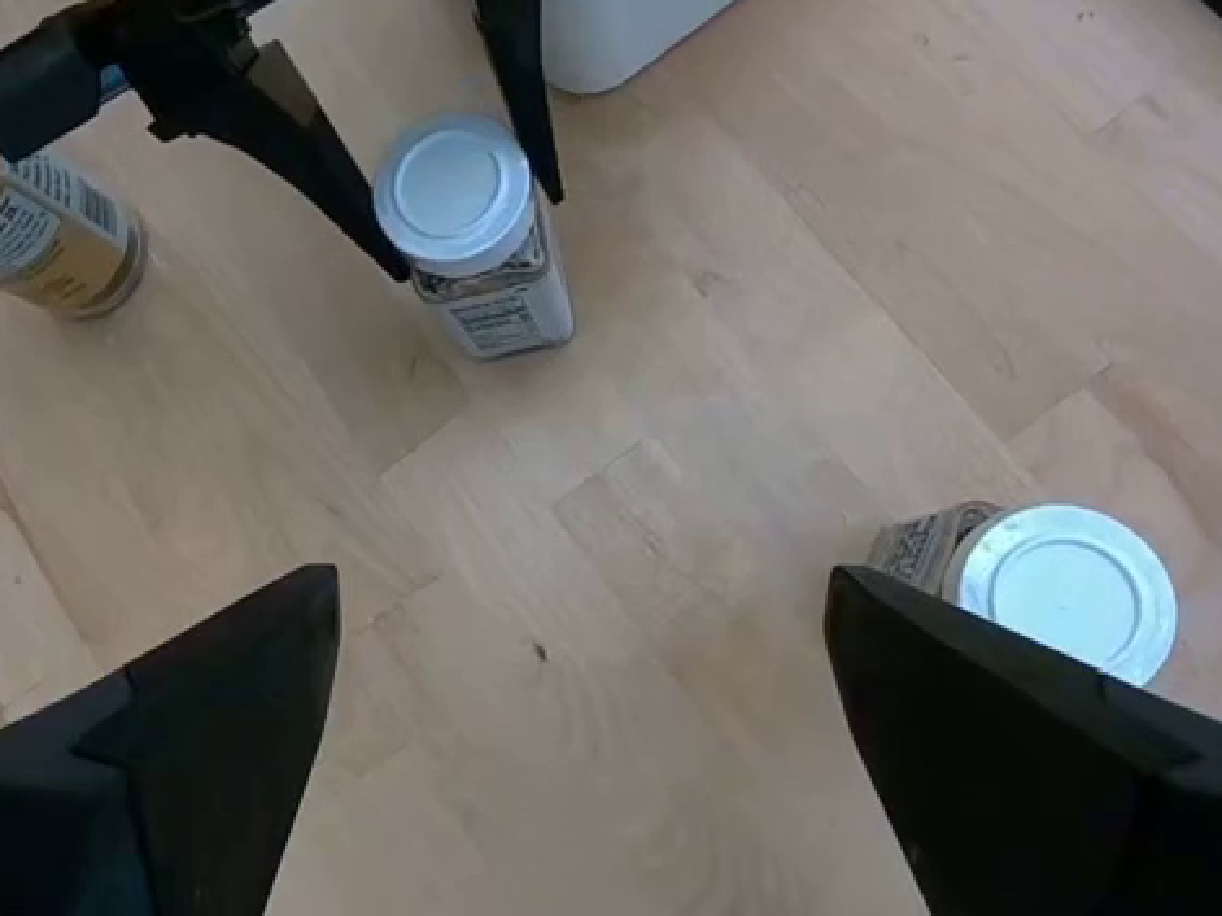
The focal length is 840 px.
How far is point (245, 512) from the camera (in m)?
0.338
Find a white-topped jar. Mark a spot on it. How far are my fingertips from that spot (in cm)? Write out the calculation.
Where the fingertips would meet: pixel (586, 597), depth ≈ 10.9 cm
White-topped jar: pixel (463, 219), depth ≈ 22.5 cm
Forward = object depth - fingertip depth = 22.5 - 10.9 = 11.6 cm
Right of the fingertips ≈ -2.2 cm
Down from the fingertips ≈ -8.1 cm
Straight-line distance = √(forward² + right² + down²) = √(11.6² + (-2.2)² + (-8.1)²) = 14.3 cm
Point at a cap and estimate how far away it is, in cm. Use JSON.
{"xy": [1057, 574], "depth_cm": 18.5}
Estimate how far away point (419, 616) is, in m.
0.318
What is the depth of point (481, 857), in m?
0.299
